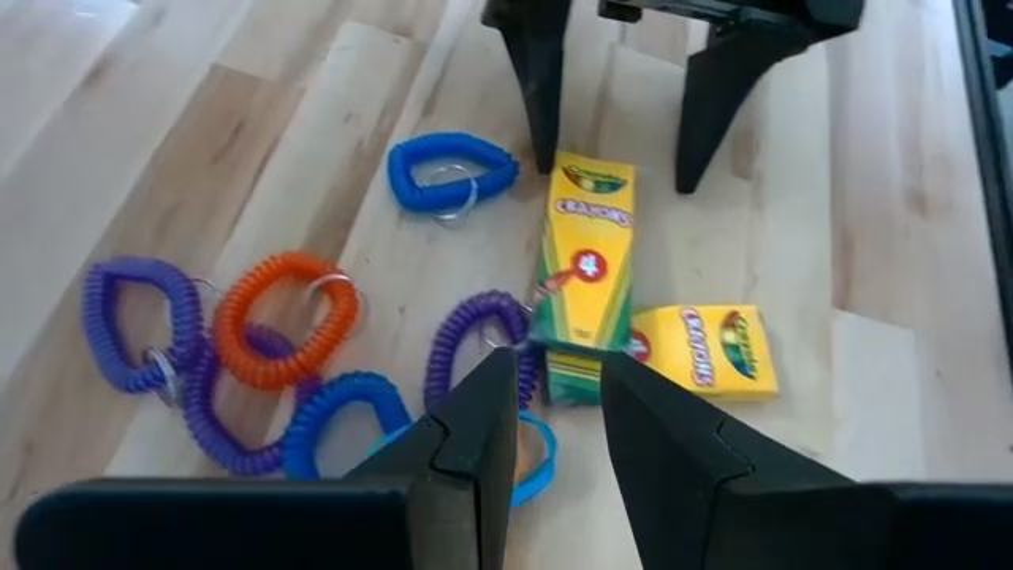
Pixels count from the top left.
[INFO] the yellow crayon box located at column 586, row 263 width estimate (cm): 3.6
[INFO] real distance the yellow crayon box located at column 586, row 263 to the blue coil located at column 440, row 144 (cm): 8.6
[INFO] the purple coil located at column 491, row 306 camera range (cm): 20.5
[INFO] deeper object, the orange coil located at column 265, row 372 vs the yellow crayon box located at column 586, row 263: yellow crayon box
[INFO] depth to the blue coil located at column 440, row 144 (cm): 22.9
